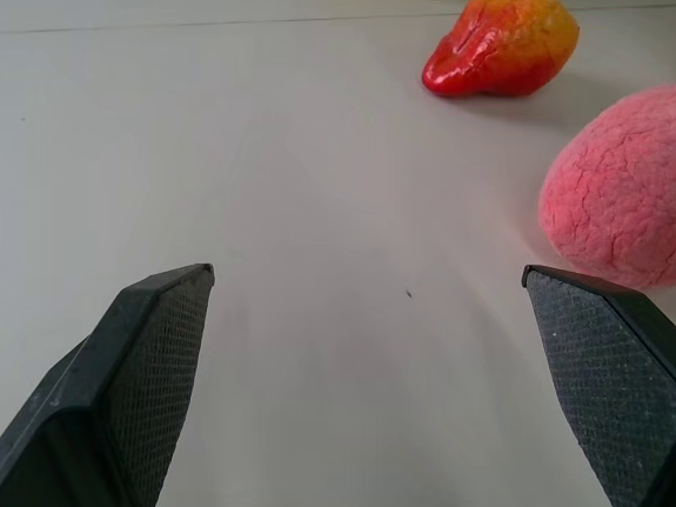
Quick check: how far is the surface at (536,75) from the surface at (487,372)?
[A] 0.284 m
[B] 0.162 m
B

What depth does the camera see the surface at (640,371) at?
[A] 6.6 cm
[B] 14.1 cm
A

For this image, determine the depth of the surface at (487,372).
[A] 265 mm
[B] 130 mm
B

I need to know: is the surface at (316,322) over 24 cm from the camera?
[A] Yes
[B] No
B

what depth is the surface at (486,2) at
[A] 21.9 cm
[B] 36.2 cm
A

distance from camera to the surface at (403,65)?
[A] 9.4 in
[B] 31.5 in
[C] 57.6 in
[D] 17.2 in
A

